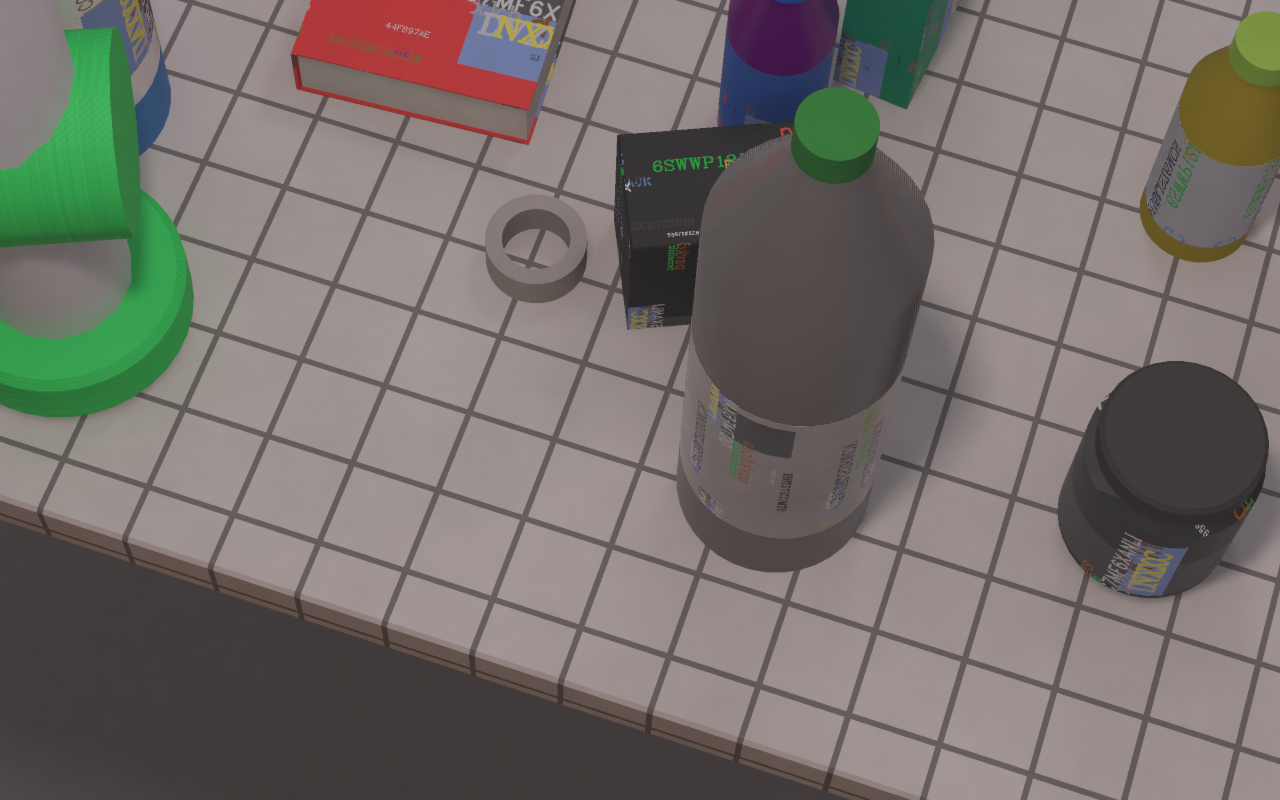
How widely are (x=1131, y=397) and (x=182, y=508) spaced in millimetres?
423

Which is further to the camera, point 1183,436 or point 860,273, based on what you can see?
point 1183,436

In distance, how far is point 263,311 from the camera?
1.241 metres

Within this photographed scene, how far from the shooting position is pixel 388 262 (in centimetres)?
125.4

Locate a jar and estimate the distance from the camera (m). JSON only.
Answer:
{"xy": [1163, 479], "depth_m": 1.112}

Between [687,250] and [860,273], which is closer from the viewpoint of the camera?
[860,273]

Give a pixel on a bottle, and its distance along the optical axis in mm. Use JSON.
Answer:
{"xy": [1219, 148], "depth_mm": 1178}

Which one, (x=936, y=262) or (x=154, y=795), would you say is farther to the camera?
(x=154, y=795)

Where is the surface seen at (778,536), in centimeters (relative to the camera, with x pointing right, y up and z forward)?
(6.0, -5.9, 115.4)

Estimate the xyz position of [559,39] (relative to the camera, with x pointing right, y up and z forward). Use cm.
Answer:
(-4.0, 17.7, 130.7)

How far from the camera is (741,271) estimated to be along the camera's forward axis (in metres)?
0.980

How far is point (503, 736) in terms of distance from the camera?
206.6 centimetres

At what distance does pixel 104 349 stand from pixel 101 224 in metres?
0.119

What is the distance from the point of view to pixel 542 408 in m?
1.224

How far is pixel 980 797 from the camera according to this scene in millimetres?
1149

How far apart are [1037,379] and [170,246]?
1.326 feet

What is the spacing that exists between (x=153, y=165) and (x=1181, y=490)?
509mm

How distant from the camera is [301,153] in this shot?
1279 millimetres

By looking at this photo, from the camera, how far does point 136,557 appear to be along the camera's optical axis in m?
1.206
